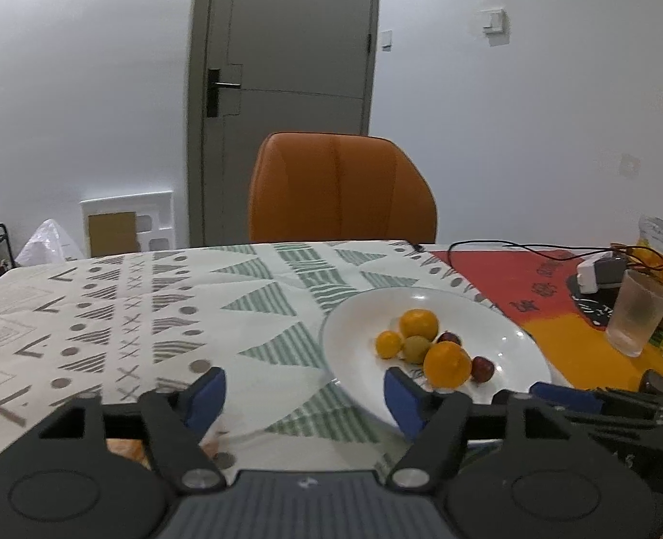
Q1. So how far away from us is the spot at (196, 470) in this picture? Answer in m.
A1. I'd estimate 0.06 m.

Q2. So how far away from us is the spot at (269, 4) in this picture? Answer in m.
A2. I'd estimate 1.31 m.

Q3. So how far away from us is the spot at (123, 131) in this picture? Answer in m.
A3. I'd estimate 1.33 m.

